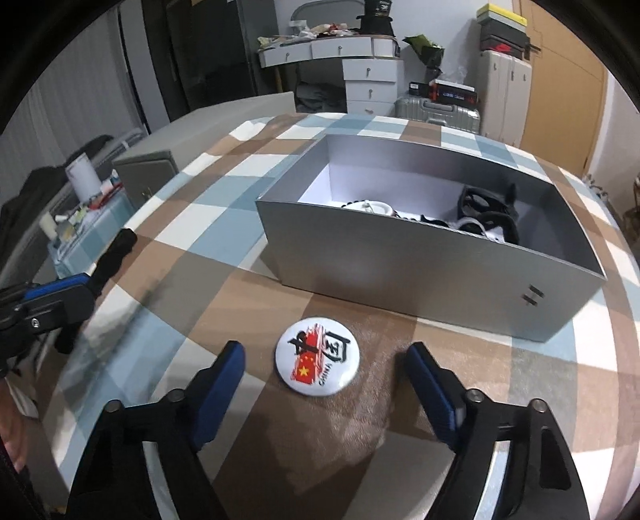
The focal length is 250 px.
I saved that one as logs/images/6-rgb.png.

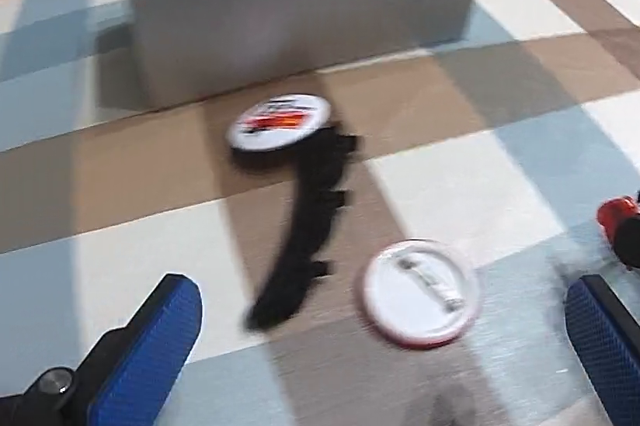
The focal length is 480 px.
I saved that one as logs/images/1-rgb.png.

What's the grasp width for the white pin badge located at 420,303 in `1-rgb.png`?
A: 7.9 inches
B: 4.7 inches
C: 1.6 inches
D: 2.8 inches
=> C
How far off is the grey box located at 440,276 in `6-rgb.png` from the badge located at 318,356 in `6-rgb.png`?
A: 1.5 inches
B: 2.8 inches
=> B
